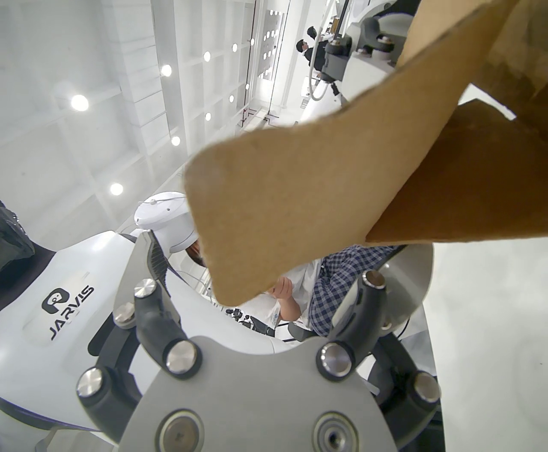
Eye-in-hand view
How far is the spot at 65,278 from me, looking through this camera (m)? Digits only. 0.27
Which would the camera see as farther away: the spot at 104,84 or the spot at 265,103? spot at 265,103
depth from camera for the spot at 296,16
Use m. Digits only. 4.96
